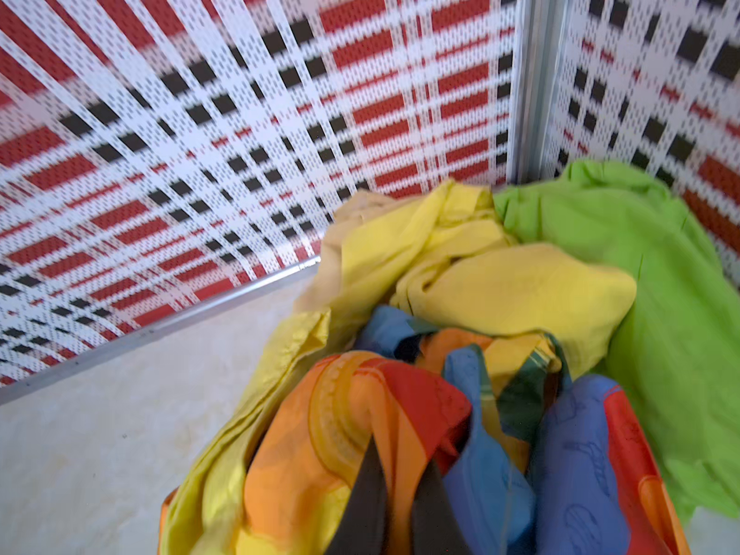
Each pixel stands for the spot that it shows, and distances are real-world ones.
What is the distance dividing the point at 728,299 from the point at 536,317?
0.15 m

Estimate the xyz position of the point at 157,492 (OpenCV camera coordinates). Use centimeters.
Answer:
(-25.0, 24.0, 40.5)

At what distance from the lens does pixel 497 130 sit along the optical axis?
0.44 metres

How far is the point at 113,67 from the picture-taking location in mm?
319

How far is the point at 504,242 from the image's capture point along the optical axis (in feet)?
1.09

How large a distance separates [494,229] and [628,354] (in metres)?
0.17

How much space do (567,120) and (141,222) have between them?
0.58m

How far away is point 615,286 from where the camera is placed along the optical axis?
0.21 metres

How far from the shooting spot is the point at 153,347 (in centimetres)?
53.2

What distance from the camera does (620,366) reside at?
24.2 cm

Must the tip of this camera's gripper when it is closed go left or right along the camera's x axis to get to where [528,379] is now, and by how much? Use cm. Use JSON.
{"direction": "right", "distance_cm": 9.9}

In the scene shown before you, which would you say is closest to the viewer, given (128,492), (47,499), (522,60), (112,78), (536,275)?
(536,275)

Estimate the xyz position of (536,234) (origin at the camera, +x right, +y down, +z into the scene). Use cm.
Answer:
(18.7, -4.5, 32.9)

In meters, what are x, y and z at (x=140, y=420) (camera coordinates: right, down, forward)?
(-0.312, 0.184, 0.467)

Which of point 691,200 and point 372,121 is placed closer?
point 691,200

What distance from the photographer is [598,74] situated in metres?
0.30

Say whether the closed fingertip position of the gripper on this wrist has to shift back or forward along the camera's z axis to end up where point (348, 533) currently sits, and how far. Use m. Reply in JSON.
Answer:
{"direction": "back", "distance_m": 0.032}

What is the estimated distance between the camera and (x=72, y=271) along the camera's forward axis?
1.602 feet

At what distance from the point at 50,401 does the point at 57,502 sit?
0.16m

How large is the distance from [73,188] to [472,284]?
467mm

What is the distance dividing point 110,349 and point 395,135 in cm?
57.5

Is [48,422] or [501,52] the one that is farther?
[48,422]

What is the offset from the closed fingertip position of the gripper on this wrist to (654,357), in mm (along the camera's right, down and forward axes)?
(201, 7, 115)

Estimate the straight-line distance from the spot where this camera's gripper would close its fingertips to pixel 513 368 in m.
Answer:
0.14

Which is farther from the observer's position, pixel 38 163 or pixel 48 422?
pixel 48 422

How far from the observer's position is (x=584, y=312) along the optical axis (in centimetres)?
21.8

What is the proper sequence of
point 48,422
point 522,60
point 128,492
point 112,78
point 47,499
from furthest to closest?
point 48,422 → point 47,499 → point 128,492 → point 522,60 → point 112,78
